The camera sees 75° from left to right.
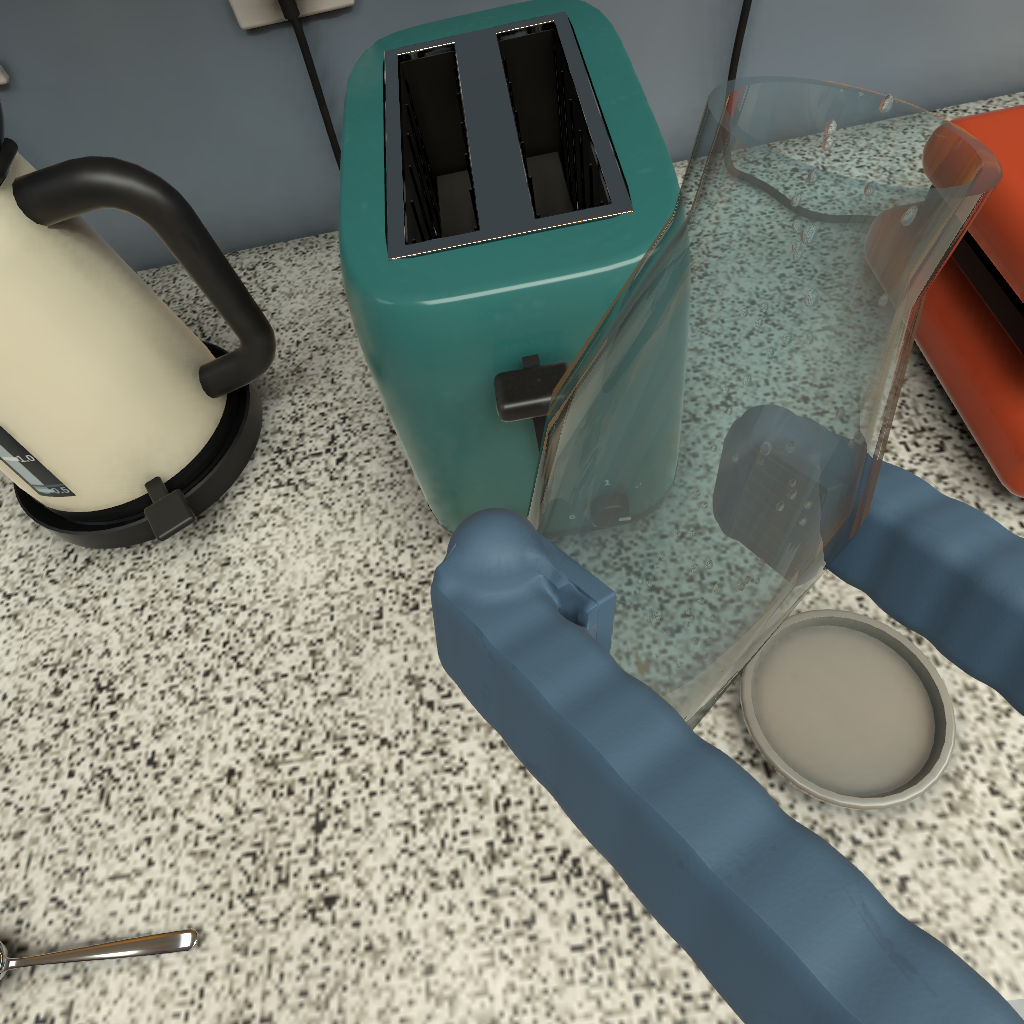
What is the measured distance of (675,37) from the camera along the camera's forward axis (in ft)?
1.667

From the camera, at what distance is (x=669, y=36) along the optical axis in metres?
0.507

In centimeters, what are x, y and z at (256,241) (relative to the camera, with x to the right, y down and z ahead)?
(-23.8, -25.2, 61.5)

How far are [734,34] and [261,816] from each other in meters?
0.635

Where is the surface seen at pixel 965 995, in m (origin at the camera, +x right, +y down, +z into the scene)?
(0.063, 0.067, 0.091)

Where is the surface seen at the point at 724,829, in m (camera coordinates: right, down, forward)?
(0.036, 0.053, 0.110)

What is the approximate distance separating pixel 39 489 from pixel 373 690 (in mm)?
253

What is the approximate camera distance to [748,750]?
1.103 ft

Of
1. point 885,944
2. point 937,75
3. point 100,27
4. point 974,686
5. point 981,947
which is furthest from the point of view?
point 937,75

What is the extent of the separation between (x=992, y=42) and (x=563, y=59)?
0.435m

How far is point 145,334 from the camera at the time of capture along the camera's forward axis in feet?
1.319

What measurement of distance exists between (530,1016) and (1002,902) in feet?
0.703

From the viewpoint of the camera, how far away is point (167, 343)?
420 millimetres

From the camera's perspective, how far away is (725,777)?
0.117m

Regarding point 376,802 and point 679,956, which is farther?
point 376,802

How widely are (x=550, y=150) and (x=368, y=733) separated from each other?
0.375 meters

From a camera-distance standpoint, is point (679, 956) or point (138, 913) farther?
point (138, 913)

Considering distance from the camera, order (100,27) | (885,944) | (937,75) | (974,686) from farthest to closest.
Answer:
(937,75), (100,27), (974,686), (885,944)

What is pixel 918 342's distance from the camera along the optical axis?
43.1 cm

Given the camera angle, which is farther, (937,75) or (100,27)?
(937,75)

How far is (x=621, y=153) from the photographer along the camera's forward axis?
292 mm

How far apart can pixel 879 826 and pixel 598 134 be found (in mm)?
348

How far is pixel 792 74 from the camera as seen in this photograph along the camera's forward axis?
0.541 m
